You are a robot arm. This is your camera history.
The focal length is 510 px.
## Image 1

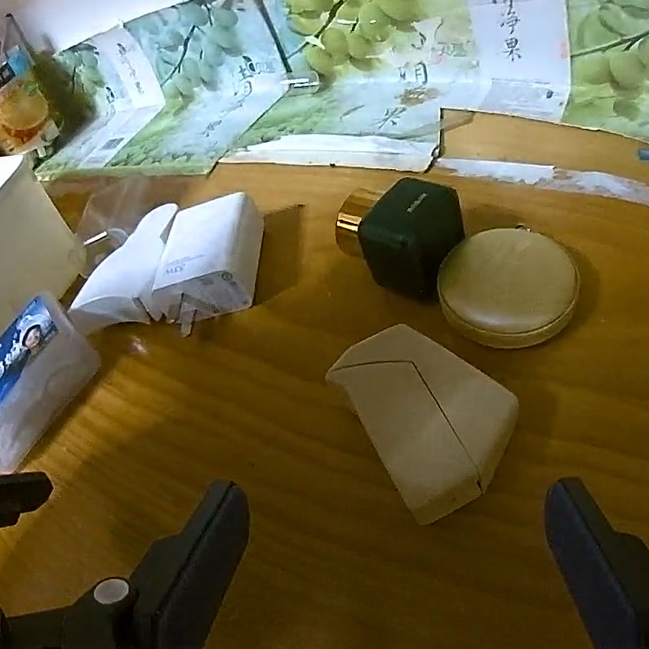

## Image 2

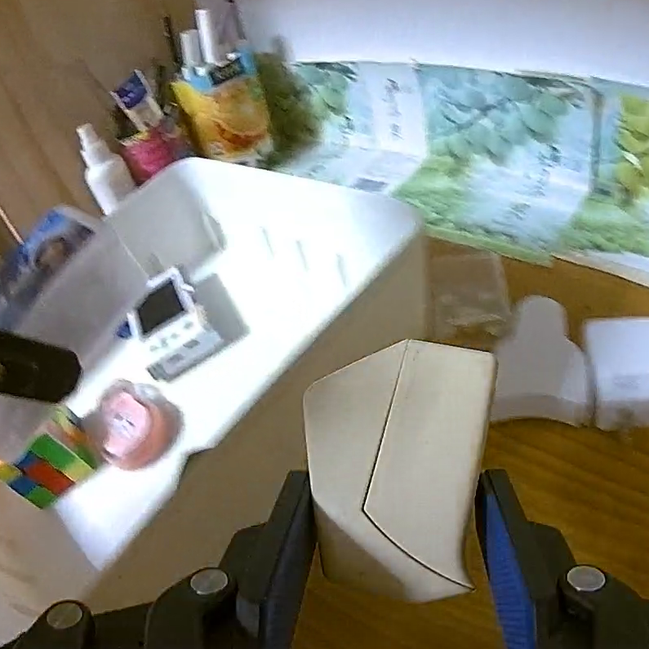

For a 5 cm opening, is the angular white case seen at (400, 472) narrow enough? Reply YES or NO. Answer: YES
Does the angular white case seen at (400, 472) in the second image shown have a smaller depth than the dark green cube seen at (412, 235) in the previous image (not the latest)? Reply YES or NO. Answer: YES
